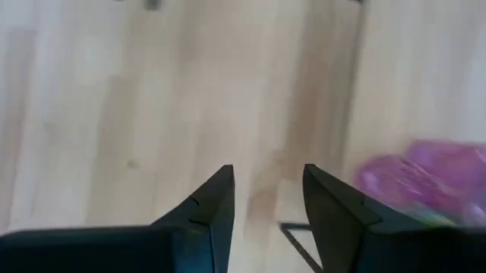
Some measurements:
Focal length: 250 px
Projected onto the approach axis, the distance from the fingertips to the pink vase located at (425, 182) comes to 12.6 centimeters.
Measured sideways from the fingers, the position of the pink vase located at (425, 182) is 18.0 centimeters right.
